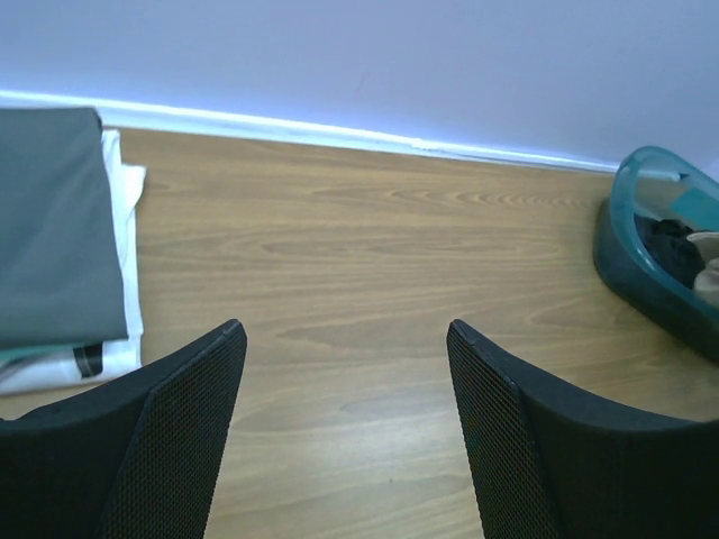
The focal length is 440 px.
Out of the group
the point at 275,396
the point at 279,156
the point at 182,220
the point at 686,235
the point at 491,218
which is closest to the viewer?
the point at 275,396

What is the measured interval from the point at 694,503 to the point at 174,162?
1.601 feet

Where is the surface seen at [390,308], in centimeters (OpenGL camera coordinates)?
(2.9, -3.5, -46.3)

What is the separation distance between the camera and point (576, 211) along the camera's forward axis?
63.3 cm

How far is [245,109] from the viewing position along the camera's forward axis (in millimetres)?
499

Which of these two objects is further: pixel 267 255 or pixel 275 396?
pixel 267 255

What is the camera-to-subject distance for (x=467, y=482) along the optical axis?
409 mm

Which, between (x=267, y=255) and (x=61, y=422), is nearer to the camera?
(x=61, y=422)

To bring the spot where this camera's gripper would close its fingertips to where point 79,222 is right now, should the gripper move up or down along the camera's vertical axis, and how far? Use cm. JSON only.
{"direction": "up", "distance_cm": 5.6}

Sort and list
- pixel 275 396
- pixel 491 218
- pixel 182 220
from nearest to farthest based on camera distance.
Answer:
pixel 275 396
pixel 182 220
pixel 491 218

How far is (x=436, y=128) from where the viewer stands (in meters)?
0.580

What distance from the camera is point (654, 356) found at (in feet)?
1.836

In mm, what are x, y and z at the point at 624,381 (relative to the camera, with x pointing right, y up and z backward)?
(316, -128, -526)

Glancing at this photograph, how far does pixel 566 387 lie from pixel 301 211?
1.361 feet

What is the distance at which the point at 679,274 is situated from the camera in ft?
1.974

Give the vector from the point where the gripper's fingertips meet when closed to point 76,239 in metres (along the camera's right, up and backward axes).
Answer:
(-0.195, 0.044, -0.158)

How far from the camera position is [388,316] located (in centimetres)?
45.8

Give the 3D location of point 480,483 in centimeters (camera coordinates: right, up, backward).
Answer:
(3.1, -5.4, -11.4)

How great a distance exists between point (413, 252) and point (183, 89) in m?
0.304

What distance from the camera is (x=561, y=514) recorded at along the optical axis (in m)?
0.067

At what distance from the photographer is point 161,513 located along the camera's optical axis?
0.090 metres

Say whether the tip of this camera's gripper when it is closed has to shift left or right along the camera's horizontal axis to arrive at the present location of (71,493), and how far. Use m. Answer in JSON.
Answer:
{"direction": "left", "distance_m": 0.036}

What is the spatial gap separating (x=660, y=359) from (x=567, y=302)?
0.147m

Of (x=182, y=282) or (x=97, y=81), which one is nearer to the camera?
(x=182, y=282)

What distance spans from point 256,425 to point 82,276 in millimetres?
177

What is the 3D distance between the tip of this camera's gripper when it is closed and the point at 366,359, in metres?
0.287

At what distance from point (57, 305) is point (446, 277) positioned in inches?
14.51
